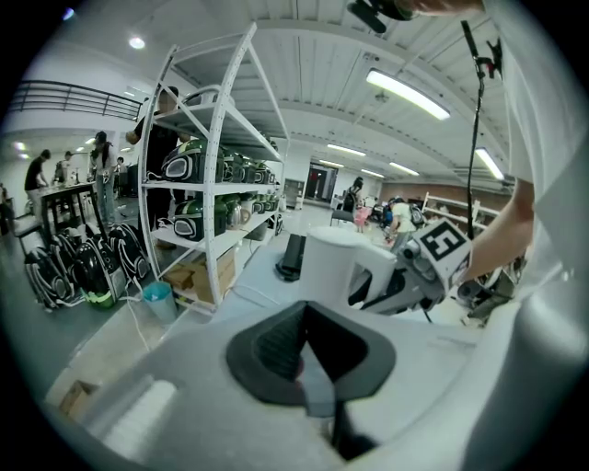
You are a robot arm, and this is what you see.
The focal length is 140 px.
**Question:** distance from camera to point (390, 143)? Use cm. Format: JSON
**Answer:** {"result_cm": 305}

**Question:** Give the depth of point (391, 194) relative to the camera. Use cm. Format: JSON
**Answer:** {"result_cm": 456}

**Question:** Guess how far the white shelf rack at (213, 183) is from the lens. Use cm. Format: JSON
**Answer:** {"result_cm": 58}

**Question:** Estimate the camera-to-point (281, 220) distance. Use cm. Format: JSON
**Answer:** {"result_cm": 285}

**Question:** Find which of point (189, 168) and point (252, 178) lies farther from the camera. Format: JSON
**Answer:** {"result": "point (252, 178)"}

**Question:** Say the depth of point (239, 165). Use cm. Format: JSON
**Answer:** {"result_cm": 107}

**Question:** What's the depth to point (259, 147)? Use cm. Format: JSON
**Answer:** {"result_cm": 132}

